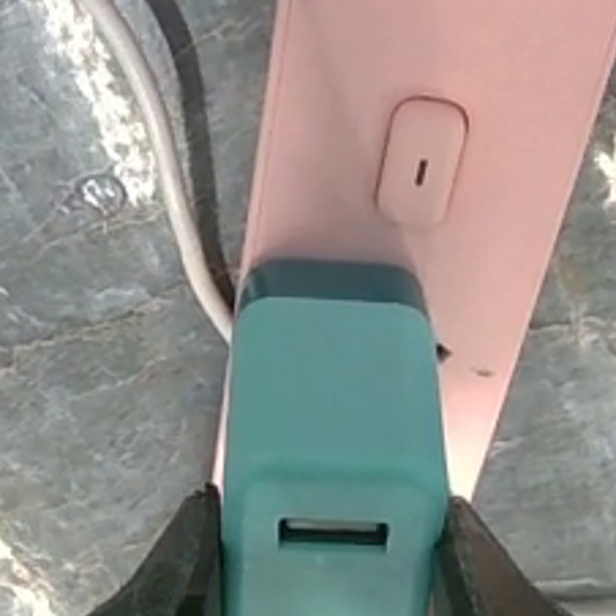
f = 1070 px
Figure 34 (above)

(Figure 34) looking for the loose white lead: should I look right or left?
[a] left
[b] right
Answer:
a
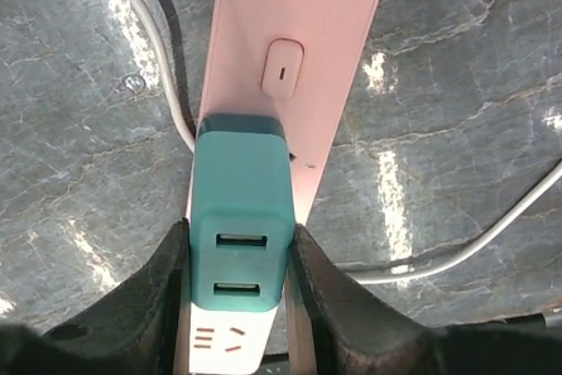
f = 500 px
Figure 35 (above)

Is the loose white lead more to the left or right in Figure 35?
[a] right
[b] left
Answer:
b
